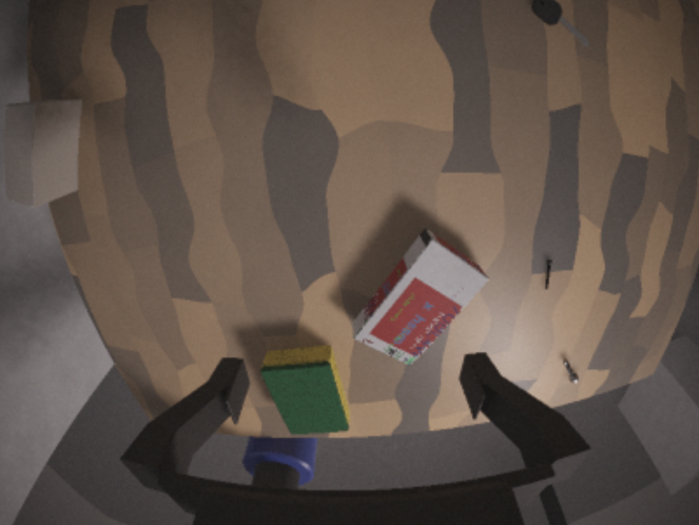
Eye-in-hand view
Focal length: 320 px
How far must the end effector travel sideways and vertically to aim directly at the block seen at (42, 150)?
left by 22.7cm, then up by 11.7cm
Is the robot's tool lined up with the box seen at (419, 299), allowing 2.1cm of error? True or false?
false
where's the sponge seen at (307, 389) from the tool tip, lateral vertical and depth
left by 3.7cm, then down by 9.8cm, then forward by 7.9cm
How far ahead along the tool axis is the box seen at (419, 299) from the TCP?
around 8.2cm
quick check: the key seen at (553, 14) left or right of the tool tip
right
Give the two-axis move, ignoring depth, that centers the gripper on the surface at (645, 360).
right by 39.0cm, then down by 13.2cm
